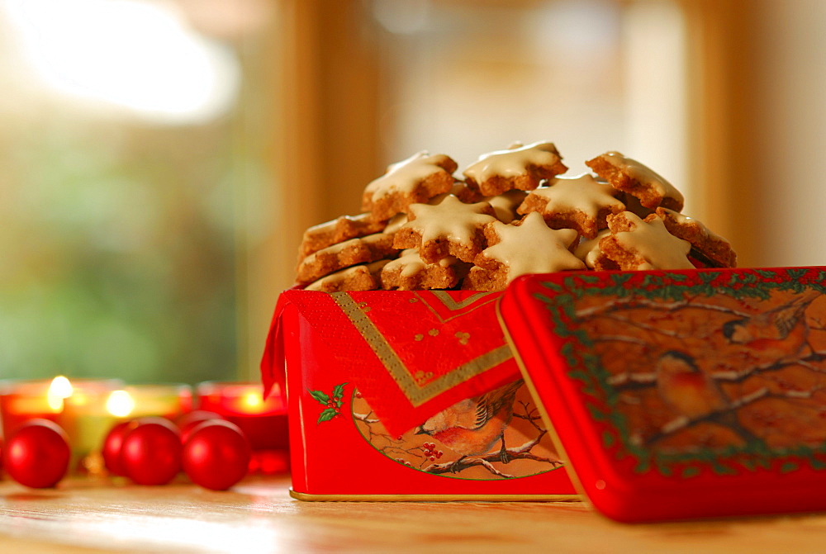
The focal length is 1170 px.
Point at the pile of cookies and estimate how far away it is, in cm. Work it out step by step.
Position in the image: (505, 224)
Edge pixels: (303, 238), (726, 241)
Span in pixels = sqrt((726 - 303)**2 + (241 - 238)**2) = 423 px
Real span ~ 18.8 cm
Depth = focal length * real span / span in pixels = 1170 * 18.8 / 423 = 52.0 cm
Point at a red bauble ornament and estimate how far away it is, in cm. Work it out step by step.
Position in the image: (151, 452)
Edge pixels: (144, 484), (159, 418)
Span in pixels = sqrt((159 - 144)**2 + (484 - 418)**2) = 68 px
Real span ~ 3.4 cm
Depth = focal length * real span / span in pixels = 1170 * 3.4 / 68 = 58.5 cm
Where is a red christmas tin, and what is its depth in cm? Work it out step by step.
Position in the image: (408, 399)
Edge pixels: (269, 342), (576, 495)
Span in pixels = sqrt((576 - 269)**2 + (495 - 342)**2) = 343 px
Real span ~ 14.3 cm
Depth = focal length * real span / span in pixels = 1170 * 14.3 / 343 = 48.8 cm
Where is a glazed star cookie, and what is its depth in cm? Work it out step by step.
Position in the image: (521, 253)
Edge pixels: (467, 274), (578, 235)
Span in pixels = sqrt((578 - 467)**2 + (274 - 235)**2) = 118 px
Real span ~ 4.9 cm
Depth = focal length * real span / span in pixels = 1170 * 4.9 / 118 = 48.6 cm
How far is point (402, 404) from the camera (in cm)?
48.2
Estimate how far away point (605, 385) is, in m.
0.41
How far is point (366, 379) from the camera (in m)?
0.49
